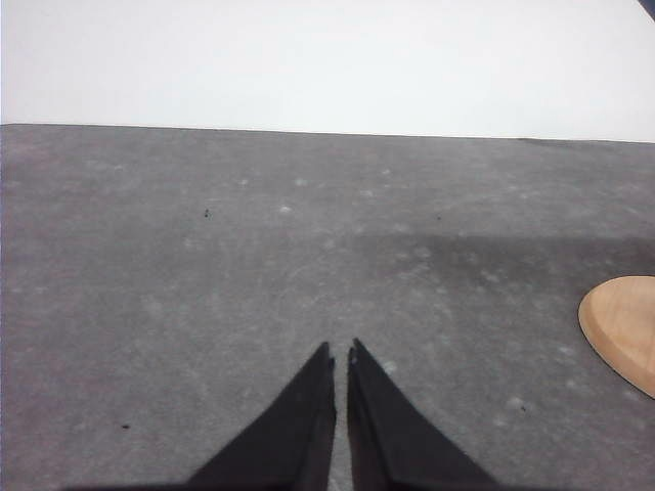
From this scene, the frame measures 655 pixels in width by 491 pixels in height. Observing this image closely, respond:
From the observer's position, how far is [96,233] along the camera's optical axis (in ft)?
1.36

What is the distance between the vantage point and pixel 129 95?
656mm

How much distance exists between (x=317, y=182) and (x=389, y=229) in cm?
13.2

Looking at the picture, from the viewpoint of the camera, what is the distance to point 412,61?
67.2 centimetres

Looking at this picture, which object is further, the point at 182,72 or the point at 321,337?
the point at 182,72

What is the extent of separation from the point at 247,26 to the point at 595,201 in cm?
49.5

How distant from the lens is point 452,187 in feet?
1.84

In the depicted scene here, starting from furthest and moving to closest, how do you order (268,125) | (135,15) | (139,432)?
(268,125)
(135,15)
(139,432)

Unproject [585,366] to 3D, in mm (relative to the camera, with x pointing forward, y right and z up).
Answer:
(305, 160, -80)

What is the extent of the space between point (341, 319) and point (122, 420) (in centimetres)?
14.9

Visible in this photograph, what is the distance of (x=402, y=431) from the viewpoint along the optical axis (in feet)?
0.27

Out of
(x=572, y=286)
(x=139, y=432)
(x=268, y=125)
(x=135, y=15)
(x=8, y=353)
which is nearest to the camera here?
(x=139, y=432)

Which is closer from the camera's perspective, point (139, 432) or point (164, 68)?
point (139, 432)

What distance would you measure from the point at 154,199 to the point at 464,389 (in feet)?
1.17

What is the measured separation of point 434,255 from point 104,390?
277 mm

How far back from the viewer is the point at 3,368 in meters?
0.27

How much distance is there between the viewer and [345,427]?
252 mm

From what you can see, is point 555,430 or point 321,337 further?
point 321,337

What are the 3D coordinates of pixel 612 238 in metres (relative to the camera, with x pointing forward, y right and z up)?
(0.467, 0.271, 0.006)

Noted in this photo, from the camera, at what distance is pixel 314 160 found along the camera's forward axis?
0.61 metres

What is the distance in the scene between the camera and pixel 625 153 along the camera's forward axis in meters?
0.71

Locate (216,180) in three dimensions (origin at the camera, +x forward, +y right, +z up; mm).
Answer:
(535, -143, 74)

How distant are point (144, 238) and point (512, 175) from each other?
0.45 meters
